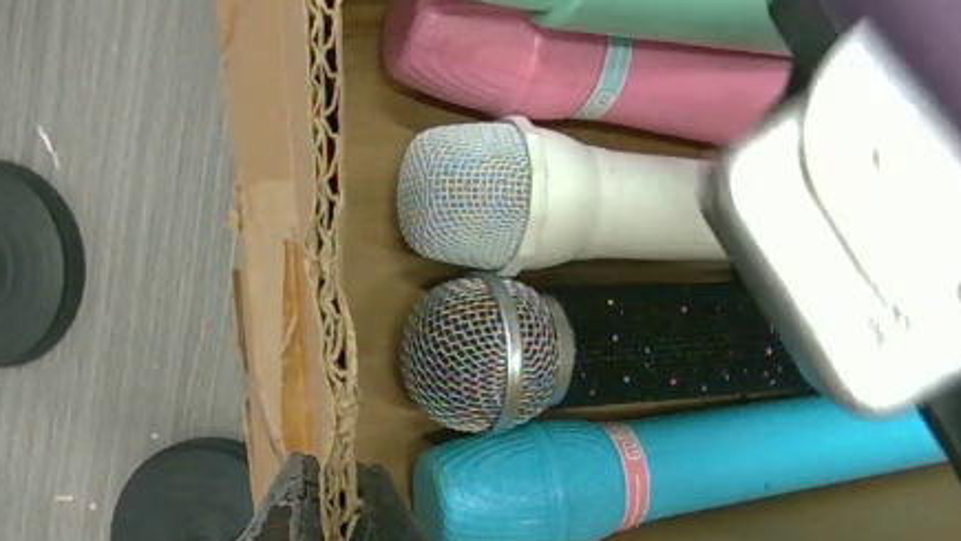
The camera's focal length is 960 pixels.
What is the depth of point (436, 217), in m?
0.291
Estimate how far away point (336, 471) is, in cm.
11.6
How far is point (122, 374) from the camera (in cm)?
49.7
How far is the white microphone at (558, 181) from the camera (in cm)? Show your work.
True size ≈ 4.0 cm
Opposite edges: (555, 130), (563, 262)
Apparent size = √((563 − 555)² + (262 − 130)²) = 132 px
Distance from the camera = focal length × true size ÷ apparent size = 960 × 4.0 ÷ 132 = 29.1 cm
